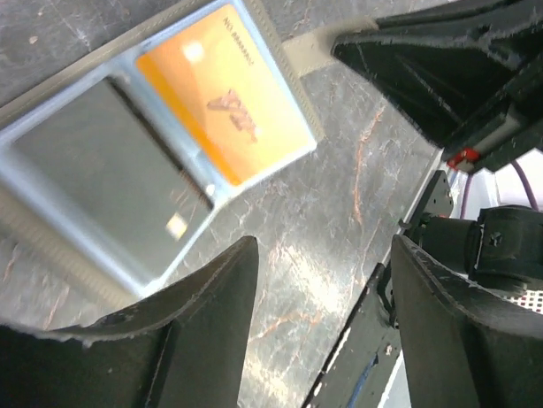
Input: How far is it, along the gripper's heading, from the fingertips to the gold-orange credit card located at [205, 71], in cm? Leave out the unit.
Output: 8.8
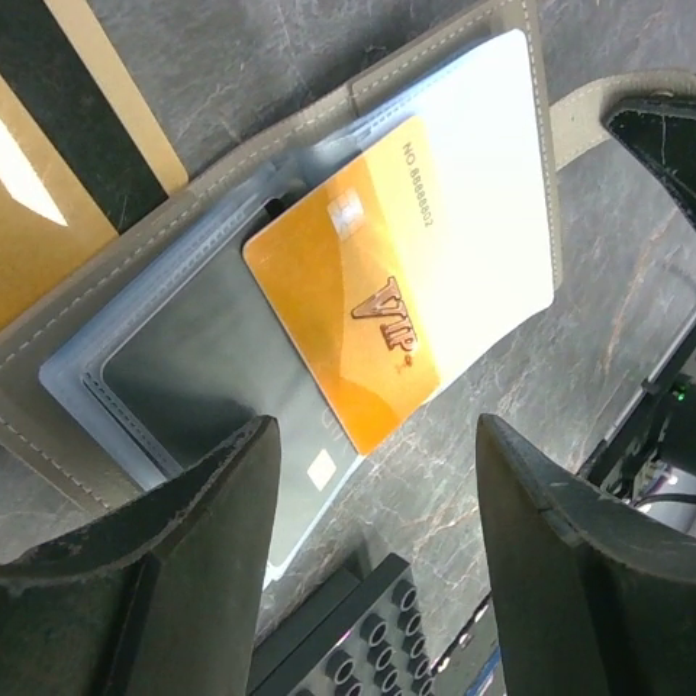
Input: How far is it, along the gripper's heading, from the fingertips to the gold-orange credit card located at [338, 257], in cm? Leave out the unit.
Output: 3.1
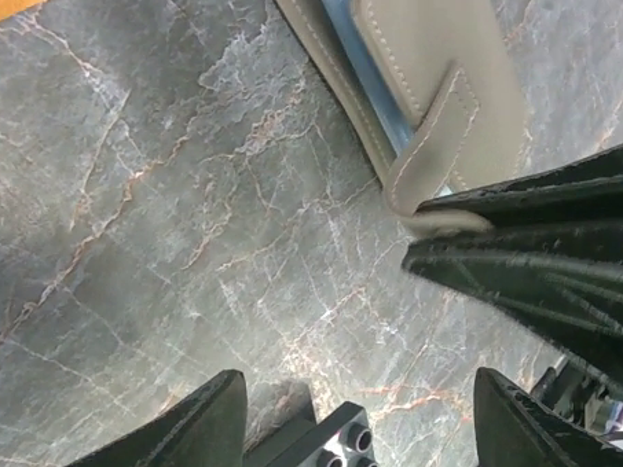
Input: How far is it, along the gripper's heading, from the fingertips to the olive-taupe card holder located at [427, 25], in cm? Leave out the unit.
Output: 10.0
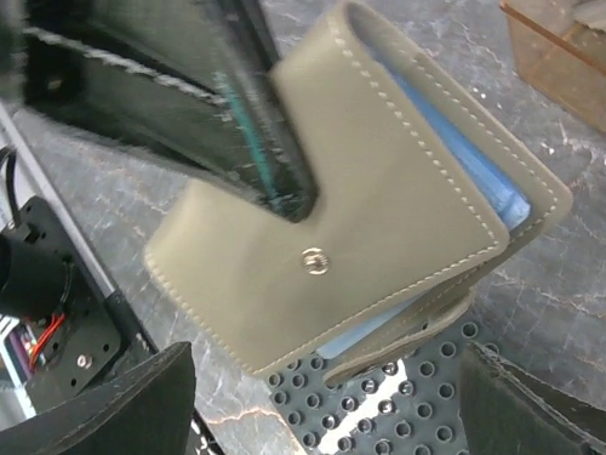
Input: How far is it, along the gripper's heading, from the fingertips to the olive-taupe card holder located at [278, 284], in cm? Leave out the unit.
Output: 2.5
